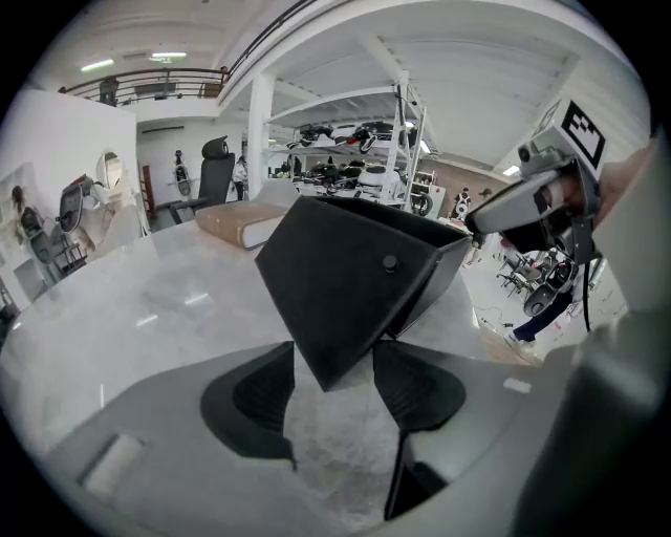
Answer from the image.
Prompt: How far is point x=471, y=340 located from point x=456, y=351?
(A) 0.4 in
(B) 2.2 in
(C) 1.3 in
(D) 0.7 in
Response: (C) 1.3 in

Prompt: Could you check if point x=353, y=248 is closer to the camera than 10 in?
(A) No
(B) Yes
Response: (B) Yes

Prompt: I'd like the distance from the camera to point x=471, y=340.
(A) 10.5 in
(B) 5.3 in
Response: (B) 5.3 in

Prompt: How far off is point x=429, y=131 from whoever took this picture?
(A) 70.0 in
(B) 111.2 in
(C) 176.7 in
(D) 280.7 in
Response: (B) 111.2 in

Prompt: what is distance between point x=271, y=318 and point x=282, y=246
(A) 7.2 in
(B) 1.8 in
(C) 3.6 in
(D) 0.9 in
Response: (C) 3.6 in

